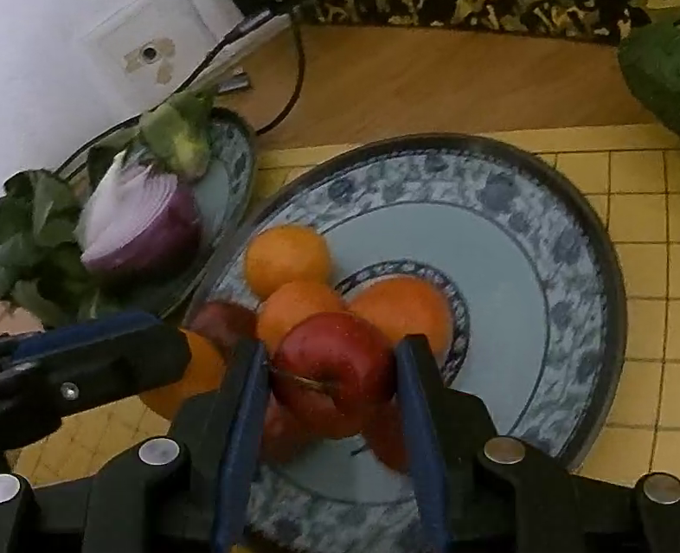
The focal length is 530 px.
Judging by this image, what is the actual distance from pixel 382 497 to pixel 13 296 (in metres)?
0.216

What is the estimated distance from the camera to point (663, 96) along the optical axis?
0.476ft

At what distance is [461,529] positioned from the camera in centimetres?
7.1

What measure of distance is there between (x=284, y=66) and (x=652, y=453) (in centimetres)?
33.3

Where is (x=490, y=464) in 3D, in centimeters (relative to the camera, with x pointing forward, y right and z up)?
(7.8, 2.4, -3.0)

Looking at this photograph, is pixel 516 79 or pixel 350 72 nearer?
pixel 516 79

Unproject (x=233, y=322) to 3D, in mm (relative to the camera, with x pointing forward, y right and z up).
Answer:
(197, -40, -18)

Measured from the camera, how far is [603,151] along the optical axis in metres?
0.196

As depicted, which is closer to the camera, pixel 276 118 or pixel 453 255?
pixel 453 255

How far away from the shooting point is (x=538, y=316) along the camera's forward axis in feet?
0.559

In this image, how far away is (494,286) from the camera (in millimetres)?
186

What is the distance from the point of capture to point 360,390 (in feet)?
0.372

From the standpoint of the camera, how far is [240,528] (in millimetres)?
78

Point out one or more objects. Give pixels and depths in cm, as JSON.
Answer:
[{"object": "red apple", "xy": [332, 360], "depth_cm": 11.6}]

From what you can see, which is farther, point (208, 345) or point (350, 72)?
point (350, 72)

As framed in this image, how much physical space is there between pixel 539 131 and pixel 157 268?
185 mm

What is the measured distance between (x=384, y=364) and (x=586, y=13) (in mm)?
214

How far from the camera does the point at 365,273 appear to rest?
21.6 centimetres
